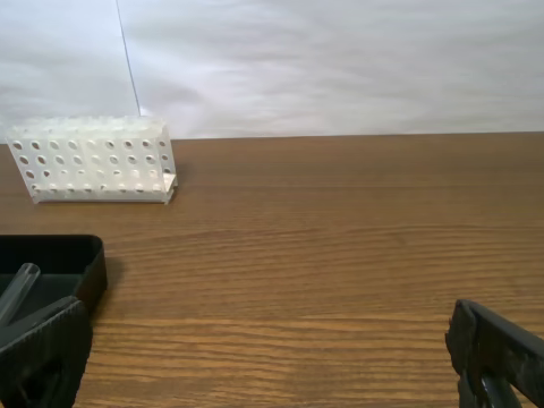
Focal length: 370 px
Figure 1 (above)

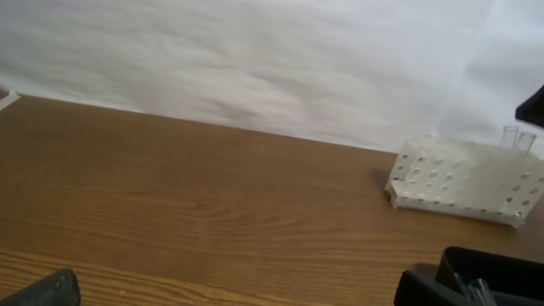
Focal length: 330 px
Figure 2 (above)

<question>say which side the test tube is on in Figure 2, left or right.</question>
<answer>right</answer>
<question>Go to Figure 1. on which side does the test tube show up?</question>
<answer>left</answer>
